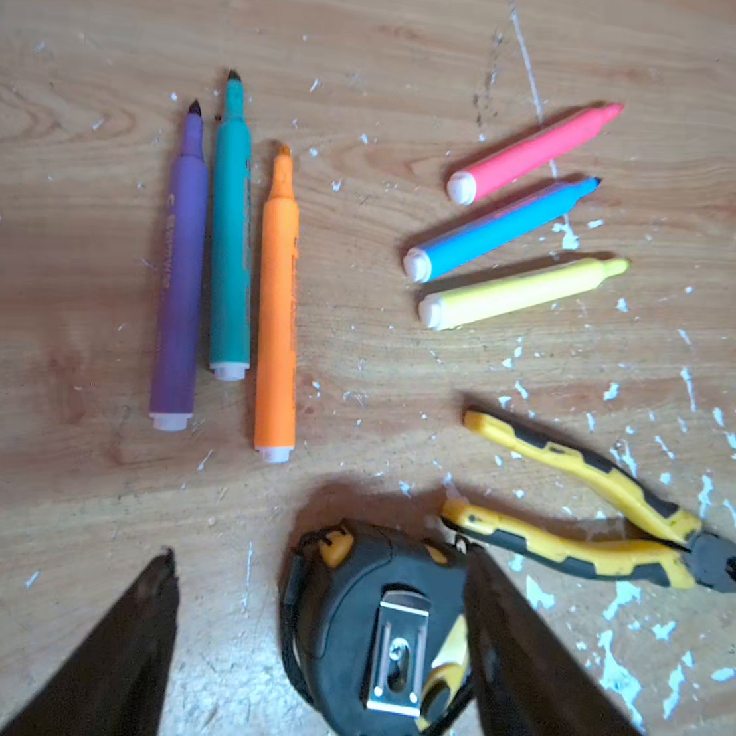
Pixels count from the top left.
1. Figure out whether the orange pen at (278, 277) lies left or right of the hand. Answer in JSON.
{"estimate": "left"}
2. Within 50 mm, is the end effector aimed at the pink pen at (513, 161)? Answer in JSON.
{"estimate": false}
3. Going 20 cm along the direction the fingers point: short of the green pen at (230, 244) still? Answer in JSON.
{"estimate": false}
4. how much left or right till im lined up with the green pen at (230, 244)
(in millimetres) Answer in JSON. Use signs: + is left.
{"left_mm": 30}
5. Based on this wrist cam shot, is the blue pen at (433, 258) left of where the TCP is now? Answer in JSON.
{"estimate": false}
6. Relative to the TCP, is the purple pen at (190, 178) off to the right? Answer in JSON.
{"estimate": false}
